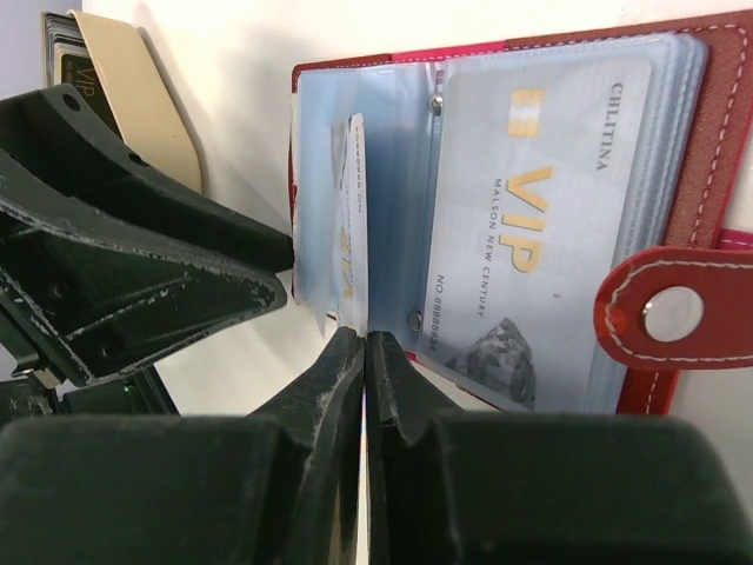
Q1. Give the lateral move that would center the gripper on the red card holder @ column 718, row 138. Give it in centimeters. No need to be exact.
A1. right: 7 centimeters

